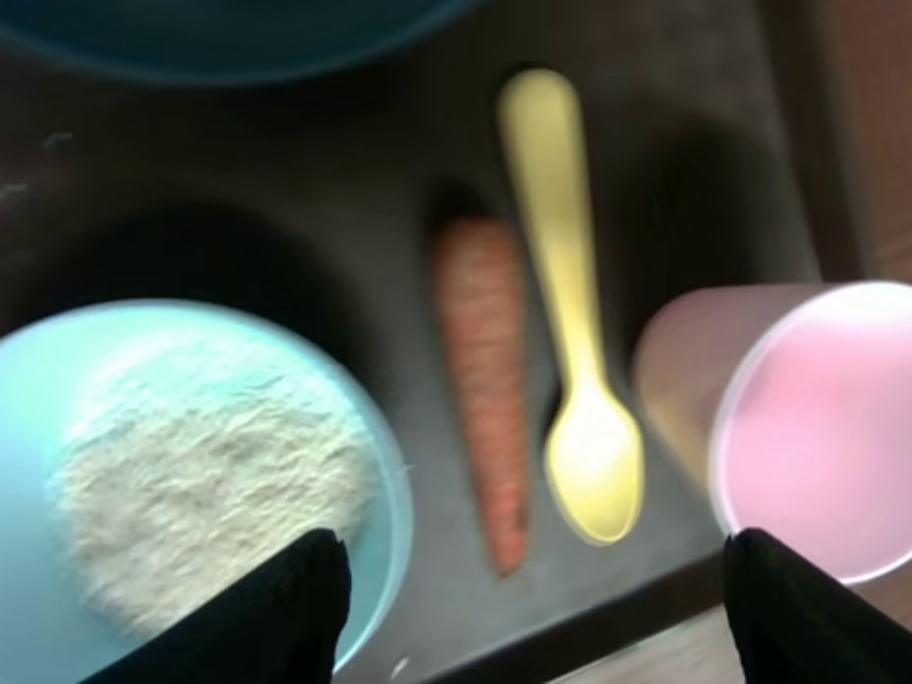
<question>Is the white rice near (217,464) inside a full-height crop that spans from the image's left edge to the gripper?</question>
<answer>Yes.</answer>
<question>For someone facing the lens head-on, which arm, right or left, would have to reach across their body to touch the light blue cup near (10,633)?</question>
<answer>Left.</answer>
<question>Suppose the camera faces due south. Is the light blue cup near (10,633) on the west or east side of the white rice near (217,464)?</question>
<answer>East.</answer>
